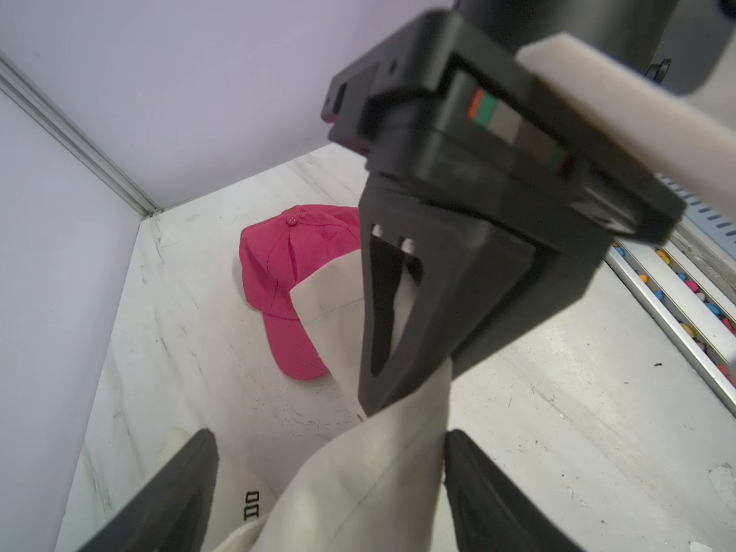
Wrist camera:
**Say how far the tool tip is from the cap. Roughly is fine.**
36 centimeters

